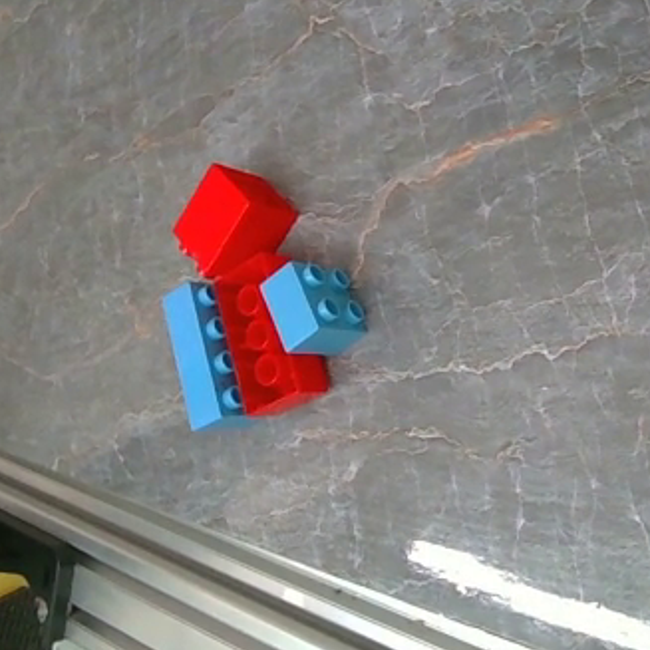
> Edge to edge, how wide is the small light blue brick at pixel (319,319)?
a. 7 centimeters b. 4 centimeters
b
